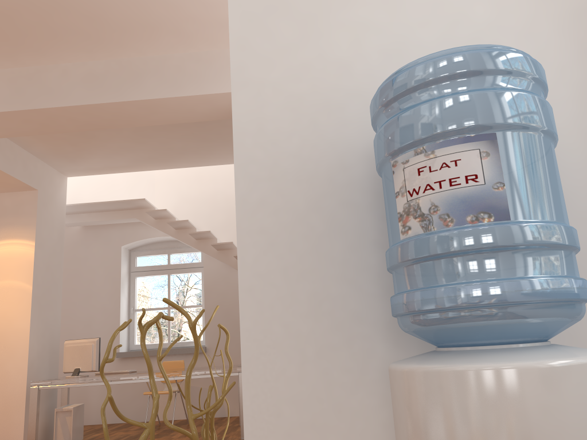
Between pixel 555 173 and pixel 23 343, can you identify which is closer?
pixel 555 173

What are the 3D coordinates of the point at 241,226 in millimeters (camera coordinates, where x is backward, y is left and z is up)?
(-1368, 140, -16)

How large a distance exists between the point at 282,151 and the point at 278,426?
2.35 ft

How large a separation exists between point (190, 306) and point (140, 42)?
16.0 feet

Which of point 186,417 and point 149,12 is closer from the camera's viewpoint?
point 149,12

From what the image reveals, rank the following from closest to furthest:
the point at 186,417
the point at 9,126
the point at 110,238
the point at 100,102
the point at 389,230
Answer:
the point at 389,230 < the point at 100,102 < the point at 9,126 < the point at 186,417 < the point at 110,238

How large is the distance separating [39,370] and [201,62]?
418 centimetres

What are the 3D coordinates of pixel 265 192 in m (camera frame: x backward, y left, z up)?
(-1.39, 0.08, 0.08)

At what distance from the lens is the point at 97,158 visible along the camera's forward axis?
6431mm

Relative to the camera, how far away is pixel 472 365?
2.75 feet

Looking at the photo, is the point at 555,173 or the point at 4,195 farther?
the point at 4,195

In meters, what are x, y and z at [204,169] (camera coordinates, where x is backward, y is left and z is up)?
(-8.24, 1.45, 0.81)

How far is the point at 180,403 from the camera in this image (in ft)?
24.3

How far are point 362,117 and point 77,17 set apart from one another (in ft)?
10.4

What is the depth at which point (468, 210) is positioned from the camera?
35.9 inches

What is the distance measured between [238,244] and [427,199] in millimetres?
573

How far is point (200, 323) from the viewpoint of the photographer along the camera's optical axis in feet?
32.0

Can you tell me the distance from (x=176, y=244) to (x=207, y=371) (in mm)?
3209

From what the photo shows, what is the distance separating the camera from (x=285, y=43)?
1.49 metres

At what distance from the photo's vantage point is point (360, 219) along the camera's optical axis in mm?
1352

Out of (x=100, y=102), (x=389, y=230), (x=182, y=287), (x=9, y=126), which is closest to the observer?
(x=389, y=230)

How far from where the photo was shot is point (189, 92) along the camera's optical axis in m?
4.20

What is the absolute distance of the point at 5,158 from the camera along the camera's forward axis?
5.63 m
